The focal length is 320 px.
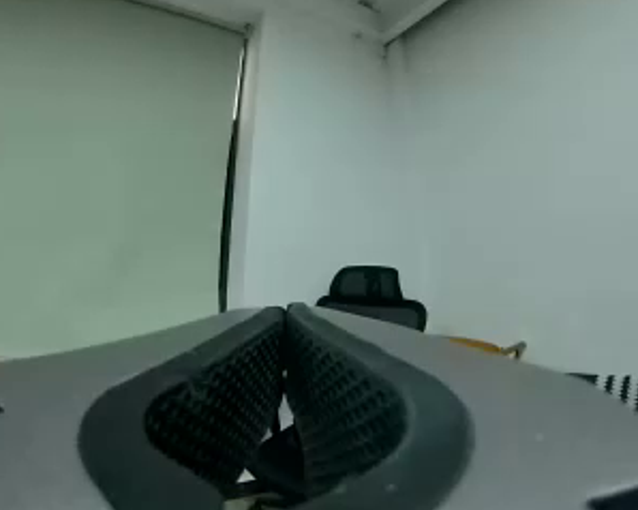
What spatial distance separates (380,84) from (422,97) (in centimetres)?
34.0

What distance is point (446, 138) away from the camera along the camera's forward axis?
2.016m

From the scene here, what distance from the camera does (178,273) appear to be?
5.672ft

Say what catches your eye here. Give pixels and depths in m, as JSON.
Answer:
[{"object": "chair", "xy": [371, 294], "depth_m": 1.715}]

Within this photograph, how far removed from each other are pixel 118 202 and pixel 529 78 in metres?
2.381

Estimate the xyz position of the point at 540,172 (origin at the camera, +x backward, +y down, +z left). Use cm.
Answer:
(-156.1, -36.6, -120.2)

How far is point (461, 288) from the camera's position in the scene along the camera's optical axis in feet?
6.597

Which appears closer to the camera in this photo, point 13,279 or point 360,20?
point 13,279

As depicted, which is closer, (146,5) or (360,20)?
(146,5)

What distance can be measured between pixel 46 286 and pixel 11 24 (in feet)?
4.658

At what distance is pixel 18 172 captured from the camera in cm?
117.9

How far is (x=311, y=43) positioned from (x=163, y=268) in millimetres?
1683

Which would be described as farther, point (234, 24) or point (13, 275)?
point (234, 24)

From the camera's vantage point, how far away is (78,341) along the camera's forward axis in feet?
4.788

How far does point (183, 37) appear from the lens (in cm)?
154.8

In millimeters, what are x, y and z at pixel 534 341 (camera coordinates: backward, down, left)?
(-1654, 516, -1127)

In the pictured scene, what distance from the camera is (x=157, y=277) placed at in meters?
1.663

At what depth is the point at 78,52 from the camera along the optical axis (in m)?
1.223
